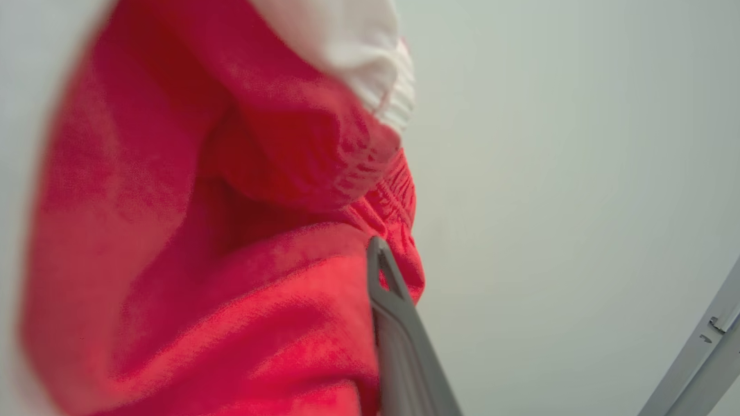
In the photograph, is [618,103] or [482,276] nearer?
[618,103]

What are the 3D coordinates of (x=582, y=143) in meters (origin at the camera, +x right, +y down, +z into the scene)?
(0.306, -0.093, 0.510)

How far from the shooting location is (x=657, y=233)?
0.49 m

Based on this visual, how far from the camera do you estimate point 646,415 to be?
512mm

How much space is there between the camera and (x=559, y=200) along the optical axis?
53.1 centimetres

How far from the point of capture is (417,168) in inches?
23.79

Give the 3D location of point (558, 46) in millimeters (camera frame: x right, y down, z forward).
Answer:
(262, -223, 501)

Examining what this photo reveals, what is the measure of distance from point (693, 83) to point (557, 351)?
0.43 m

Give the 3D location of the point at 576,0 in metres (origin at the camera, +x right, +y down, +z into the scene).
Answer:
(0.275, -0.276, 0.482)

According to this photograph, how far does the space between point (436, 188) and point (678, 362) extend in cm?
45.6

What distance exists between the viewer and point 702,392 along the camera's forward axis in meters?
0.48

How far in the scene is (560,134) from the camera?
51.9 centimetres

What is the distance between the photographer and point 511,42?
0.52 m

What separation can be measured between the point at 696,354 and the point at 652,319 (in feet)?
0.26

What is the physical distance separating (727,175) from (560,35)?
0.29 metres

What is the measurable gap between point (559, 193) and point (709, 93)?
0.693 feet

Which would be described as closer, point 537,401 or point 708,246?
point 708,246

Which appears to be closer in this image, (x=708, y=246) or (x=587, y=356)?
(x=708, y=246)

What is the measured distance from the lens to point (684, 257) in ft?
1.57

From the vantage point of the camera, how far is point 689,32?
0.44m

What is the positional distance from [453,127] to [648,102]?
0.849 ft
